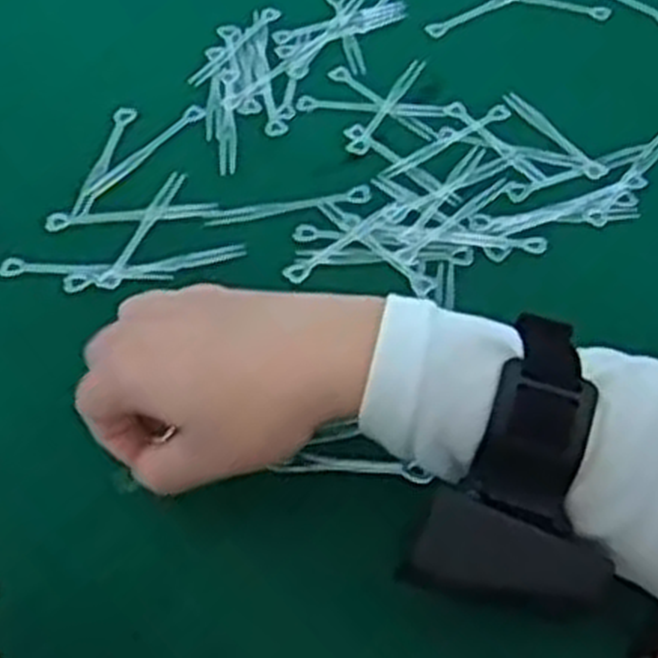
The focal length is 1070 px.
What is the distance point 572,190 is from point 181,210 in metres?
0.202

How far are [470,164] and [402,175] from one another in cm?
3.7

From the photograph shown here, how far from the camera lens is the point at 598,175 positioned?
544 mm

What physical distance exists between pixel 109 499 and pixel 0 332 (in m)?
0.113

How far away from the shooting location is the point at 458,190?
1.787 feet

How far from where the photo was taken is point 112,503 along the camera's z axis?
17.72 inches

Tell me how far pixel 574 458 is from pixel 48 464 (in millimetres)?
221

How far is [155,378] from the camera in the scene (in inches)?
15.27

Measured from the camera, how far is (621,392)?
373 mm

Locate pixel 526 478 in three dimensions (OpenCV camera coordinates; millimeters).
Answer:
(70, 53, 380)

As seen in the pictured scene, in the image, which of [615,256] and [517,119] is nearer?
[615,256]

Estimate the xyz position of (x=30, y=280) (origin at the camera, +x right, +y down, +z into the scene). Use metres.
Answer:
(-0.143, -0.024, 0.535)

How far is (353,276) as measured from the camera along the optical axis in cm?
51.8

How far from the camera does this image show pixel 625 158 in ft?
1.806

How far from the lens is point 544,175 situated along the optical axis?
548 millimetres

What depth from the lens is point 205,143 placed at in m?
0.590

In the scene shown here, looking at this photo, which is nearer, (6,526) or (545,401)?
(545,401)

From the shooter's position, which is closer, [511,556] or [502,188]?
[511,556]

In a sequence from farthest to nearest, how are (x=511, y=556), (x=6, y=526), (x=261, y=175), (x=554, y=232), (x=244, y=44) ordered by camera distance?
(x=244, y=44) > (x=261, y=175) > (x=554, y=232) > (x=6, y=526) > (x=511, y=556)

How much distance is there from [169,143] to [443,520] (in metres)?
0.308

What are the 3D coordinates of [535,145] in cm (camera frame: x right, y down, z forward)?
(11.1, -9.9, 56.5)

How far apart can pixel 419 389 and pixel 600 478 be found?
0.071 m

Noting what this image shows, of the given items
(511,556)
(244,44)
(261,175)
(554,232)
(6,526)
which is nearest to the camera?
(511,556)
